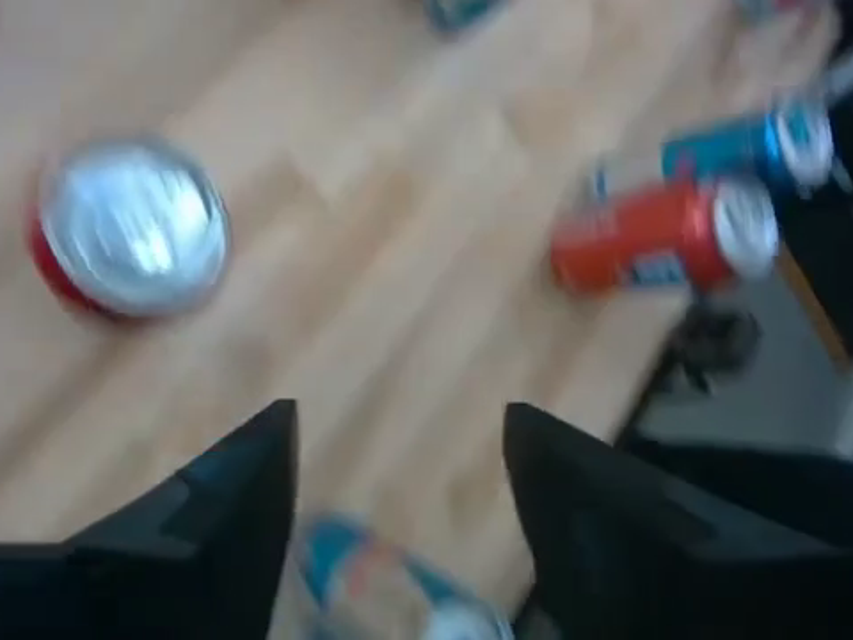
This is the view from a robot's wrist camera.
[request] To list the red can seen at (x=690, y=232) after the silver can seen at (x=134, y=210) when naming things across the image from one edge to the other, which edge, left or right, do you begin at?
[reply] left
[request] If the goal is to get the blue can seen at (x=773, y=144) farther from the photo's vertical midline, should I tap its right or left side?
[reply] left
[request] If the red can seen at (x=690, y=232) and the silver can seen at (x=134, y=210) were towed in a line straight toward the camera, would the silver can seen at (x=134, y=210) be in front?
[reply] yes
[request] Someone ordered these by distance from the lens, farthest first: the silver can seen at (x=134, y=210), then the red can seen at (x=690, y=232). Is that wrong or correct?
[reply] wrong
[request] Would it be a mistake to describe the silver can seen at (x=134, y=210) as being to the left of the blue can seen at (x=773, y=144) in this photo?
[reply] no
